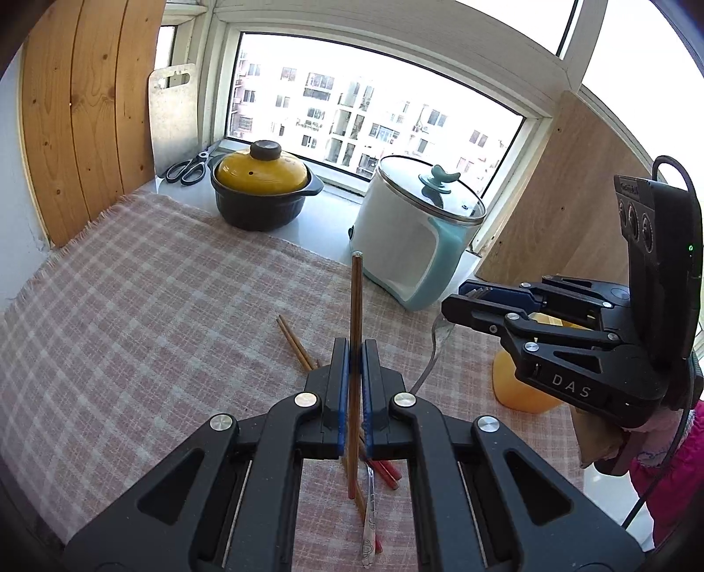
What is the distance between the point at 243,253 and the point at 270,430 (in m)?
0.333

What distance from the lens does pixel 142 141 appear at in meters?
0.350

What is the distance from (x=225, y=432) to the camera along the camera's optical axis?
61 mm

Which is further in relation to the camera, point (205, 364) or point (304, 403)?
point (205, 364)

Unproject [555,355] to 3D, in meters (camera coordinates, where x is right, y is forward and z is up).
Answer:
(0.094, 0.096, -0.036)

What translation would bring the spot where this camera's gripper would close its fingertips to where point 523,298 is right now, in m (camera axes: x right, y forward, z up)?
(0.111, 0.020, 0.022)

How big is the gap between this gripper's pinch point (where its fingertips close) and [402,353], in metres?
0.211

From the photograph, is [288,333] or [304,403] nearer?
[304,403]

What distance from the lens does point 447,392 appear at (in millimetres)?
300

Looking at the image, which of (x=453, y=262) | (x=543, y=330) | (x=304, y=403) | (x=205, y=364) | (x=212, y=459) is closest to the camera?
(x=212, y=459)

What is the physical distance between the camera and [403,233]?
322 millimetres

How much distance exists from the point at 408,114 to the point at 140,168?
21.49 inches

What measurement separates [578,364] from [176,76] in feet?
2.238

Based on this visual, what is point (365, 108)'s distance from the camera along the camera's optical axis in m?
0.476

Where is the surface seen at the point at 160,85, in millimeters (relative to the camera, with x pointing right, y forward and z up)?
(-360, 311, 360)

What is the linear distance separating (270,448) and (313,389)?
3.2 cm

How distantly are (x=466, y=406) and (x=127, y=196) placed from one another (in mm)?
648

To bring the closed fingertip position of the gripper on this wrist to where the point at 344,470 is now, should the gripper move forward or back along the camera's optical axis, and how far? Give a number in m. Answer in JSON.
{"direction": "forward", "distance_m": 0.079}

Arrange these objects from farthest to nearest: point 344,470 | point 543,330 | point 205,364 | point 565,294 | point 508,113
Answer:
point 508,113, point 205,364, point 344,470, point 565,294, point 543,330

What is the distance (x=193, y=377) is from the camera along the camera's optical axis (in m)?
0.228

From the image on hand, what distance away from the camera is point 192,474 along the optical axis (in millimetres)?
49

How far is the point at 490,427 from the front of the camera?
0.062m

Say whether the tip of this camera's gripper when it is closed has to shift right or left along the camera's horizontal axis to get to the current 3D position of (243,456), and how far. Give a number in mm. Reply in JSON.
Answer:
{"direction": "left", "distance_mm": 32}

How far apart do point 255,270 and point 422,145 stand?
41.0 cm

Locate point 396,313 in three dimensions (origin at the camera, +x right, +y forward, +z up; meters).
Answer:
(0.060, 0.365, -0.049)

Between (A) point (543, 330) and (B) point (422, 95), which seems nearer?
(A) point (543, 330)

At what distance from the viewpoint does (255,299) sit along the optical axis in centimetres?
31.6
